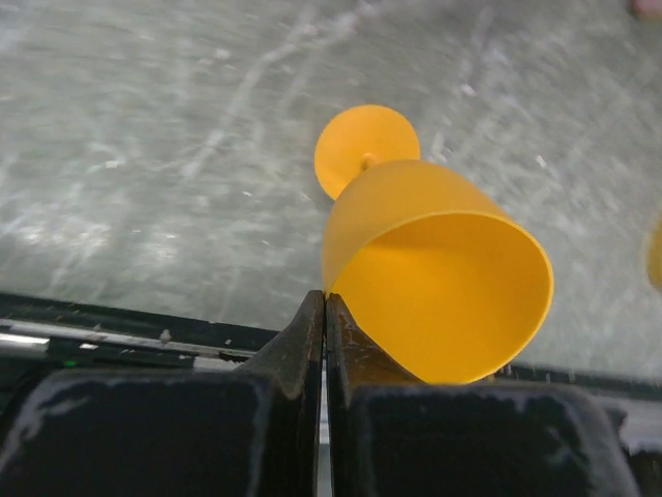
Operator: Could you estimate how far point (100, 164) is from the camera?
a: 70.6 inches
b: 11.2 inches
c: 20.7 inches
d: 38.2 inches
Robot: b
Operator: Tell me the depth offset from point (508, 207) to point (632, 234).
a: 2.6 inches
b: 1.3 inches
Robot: a
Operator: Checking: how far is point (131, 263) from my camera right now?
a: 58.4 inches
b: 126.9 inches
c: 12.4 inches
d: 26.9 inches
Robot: c
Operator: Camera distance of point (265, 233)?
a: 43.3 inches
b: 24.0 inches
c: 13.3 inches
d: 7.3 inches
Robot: c
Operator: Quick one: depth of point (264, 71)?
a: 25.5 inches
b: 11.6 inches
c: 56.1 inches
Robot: b
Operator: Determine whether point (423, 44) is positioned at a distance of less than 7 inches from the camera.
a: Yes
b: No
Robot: b
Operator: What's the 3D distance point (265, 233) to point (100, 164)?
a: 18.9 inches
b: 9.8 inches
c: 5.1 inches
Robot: c
